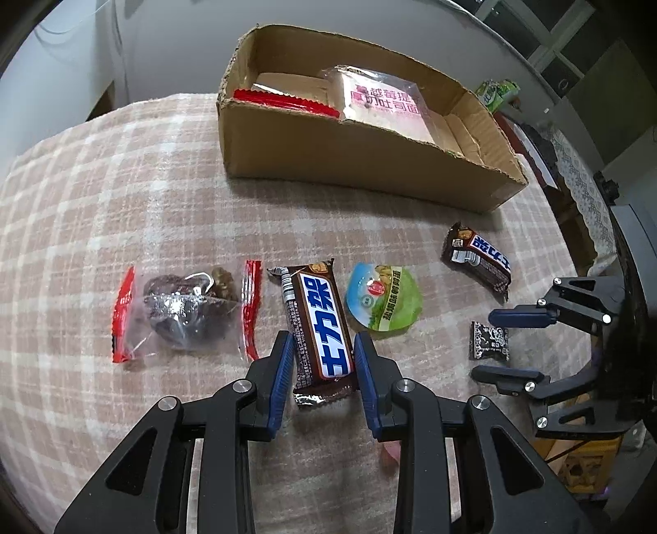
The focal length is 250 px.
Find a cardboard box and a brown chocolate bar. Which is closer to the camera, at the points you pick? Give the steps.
Cardboard box: at (473, 171), depth ≈ 14.8 cm
Brown chocolate bar: at (311, 297), depth ≈ 12.4 cm
Comparison: 12.4 < 14.8
Closer to the camera: brown chocolate bar
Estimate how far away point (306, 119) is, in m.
0.11
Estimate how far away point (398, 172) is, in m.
0.16
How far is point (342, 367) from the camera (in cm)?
11.4
